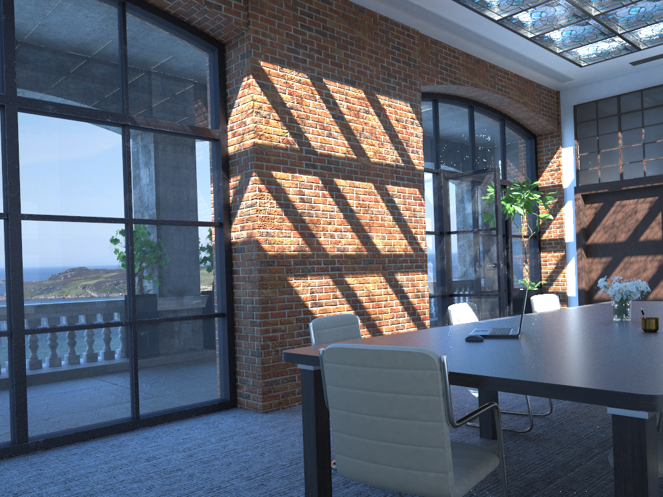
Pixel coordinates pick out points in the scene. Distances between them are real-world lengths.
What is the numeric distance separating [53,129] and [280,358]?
2603 millimetres

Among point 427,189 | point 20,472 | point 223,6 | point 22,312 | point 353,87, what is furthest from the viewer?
point 427,189

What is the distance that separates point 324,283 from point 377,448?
11.2 feet

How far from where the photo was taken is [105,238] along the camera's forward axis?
458 centimetres

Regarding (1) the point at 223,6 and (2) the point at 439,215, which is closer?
(1) the point at 223,6

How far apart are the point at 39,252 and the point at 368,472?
3.18m

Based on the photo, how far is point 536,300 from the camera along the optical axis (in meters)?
5.47

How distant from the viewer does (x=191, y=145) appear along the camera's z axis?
5.13m

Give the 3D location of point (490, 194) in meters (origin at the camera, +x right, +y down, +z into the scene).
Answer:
(2.00, -0.97, 7.22)

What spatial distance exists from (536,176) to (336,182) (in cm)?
502

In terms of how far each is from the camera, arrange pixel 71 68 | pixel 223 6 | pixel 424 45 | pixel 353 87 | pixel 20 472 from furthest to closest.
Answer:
1. pixel 424 45
2. pixel 353 87
3. pixel 223 6
4. pixel 71 68
5. pixel 20 472

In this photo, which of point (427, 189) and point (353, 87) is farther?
point (427, 189)

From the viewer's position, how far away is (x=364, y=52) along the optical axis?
602 centimetres

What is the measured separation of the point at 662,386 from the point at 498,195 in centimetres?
558

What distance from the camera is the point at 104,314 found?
4.55 meters

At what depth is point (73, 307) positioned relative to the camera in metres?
4.39

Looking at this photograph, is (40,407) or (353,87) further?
(353,87)

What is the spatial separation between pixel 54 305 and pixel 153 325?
0.82 m

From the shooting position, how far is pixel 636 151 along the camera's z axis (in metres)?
8.35

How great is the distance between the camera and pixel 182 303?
16.5 ft

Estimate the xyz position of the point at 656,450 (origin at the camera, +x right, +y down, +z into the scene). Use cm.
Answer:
(103, 57, 182)

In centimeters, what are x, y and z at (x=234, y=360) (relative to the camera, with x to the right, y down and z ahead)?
(-90, 82, 528)

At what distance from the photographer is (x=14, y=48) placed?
13.5ft
